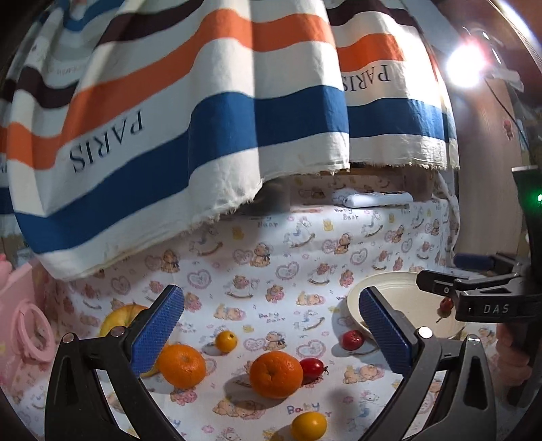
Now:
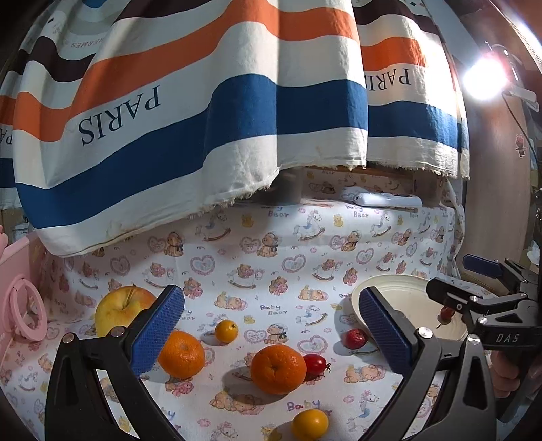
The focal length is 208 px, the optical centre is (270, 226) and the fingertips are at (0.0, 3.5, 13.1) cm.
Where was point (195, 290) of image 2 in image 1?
[194, 303]
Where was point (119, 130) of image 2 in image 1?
[107, 156]
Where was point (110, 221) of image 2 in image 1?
[106, 243]
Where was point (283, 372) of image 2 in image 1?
[280, 377]
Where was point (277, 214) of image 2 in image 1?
[266, 224]
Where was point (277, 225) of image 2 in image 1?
[267, 234]
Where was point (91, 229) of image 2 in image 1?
[89, 252]
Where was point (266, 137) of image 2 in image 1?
[245, 152]
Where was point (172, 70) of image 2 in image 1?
[153, 92]
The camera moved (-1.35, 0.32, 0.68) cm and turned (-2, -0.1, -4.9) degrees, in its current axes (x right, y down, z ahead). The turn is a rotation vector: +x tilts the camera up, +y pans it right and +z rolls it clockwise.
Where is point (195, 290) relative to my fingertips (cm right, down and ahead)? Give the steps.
In image 1: (194, 303)
Lens distortion: too large to triangulate
Depth ≈ 28.9 cm
Right of the camera ≈ -11.2 cm
Down from the camera ≈ 9.6 cm
From the fingertips = (right, down, depth) - fingertips = (-11.2, 9.6, 28.9) - (0.0, 3.5, 13.1) = (-11.2, 6.1, 15.8) cm
Between the fingers? no
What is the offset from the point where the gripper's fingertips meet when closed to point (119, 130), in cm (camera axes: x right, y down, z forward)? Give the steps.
In image 1: (107, 156)
Lens distortion: too large to triangulate
Depth ≈ 18.8 cm
Right of the camera ≈ -18.8 cm
Down from the camera ≈ -11.9 cm
From the fingertips = (right, down, depth) - fingertips = (-18.8, -11.9, 18.8) - (0.0, 3.5, 13.1) = (-18.8, -15.4, 5.7) cm
Between the fingers? no
